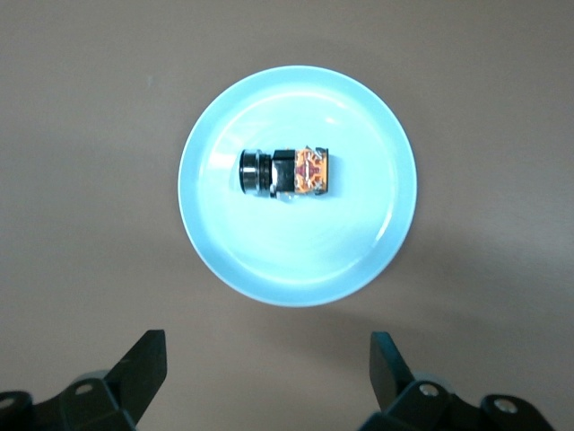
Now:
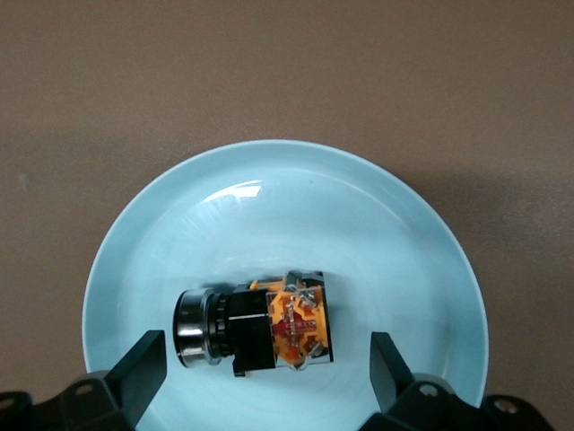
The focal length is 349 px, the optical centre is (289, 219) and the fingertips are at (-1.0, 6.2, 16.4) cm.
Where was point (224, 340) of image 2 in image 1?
[267, 179]
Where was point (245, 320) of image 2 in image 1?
[281, 163]
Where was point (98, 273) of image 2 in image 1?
[191, 141]
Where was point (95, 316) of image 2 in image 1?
[186, 166]
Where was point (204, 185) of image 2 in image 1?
[259, 92]
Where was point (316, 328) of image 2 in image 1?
[320, 172]
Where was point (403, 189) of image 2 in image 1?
[378, 102]
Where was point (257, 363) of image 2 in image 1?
[285, 188]
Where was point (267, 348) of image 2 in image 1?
[291, 180]
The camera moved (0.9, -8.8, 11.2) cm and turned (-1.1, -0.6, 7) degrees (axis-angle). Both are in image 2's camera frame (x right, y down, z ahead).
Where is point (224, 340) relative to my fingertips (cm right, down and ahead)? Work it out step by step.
In image 1: (267, 179)
Lens distortion: small
With the camera's turn undone = (267, 179) rotated by (1.1, 0.6, -7) degrees = (265, 175)
Disparity in y = 175 − 340 = -165 px
Pixels from centre = 175 − 219 = -44 px
Depth = (focal length × move down − pixels from centre × move ahead) ÷ disparity = (349 × (-8.8) − (-44) × 11.2) ÷ (-165) = (-3071.2 − (-492.8)) ÷ (-165) = -2578.4 ÷ (-165) = 15.6 cm
Right of the camera = (x − centre x) × depth ÷ focal length = (224 − 289) × 15.6 ÷ 349 = -2.9 cm
Down from the camera = (y − centre y) × depth ÷ focal length = (340 − 219) × 15.6 ÷ 349 = 5.4 cm
From the fingertips = (right, down, depth) − fingertips = (-2.9, 5.4, 15.6) − (-1.0, 6.2, 16.4) = (-1.9, -0.8, -0.8) cm
Would the fingertips close on that exact spot? yes
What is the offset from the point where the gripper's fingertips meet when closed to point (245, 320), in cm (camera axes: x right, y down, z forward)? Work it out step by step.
In image 1: (281, 163)
Lens distortion: small
With the camera's turn undone = (281, 163) rotated by (1.1, 0.6, -7) degrees = (277, 157)
Disparity in y = 157 − 320 = -163 px
Pixels from centre = 157 − 219 = -62 px
Depth = (focal length × move down − pixels from centre × move ahead) ÷ disparity = (349 × (-8.8) − (-62) × 11.2) ÷ (-163) = (-3071.2 − (-694.4)) ÷ (-163) = -2376.8 ÷ (-163) = 14.6 cm
Right of the camera = (x − centre x) × depth ÷ focal length = (245 − 289) × 14.6 ÷ 349 = -1.8 cm
Down from the camera = (y − centre y) × depth ÷ focal length = (320 − 219) × 14.6 ÷ 349 = 4.2 cm
From the fingertips = (right, down, depth) − fingertips = (-1.8, 4.2, 14.6) − (-1.0, 6.2, 16.4) = (-0.8, -2.0, -1.8) cm
Would the fingertips close on that exact spot? no
